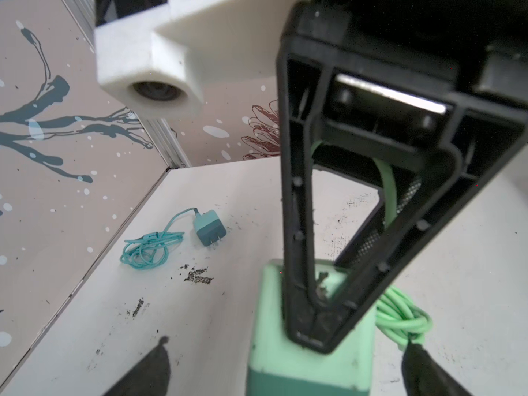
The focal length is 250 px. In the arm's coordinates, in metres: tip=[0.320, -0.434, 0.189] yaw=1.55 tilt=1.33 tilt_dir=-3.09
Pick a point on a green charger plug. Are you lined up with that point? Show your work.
Green charger plug: pixel (312, 386)
Going straight down, the gripper lands at: (281, 356)
Error right in the image ≈ 0.012 m
Error up in the image ≈ -0.013 m
Image right, in the arm's axes = (cos(yaw), sin(yaw)) = (cos(1.55), sin(1.55)) = (0.021, 1.000)
Image up, in the arm's axes = (-sin(yaw), cos(yaw)) = (-1.000, 0.021)
Move = error right * image right + error up * image up = 0.012 * (0.021, 1.000) + (-0.013) * (-1.000, 0.021) = (0.013, 0.012) m
Goal = tip + move = (0.320, -0.434) + (0.013, 0.012) = (0.333, -0.422) m
Distance to move = sqrt(0.013^2 + 0.012^2) = 0.018 m
Lined up (within 0.02 m)? 0.018 < 0.02, so yes
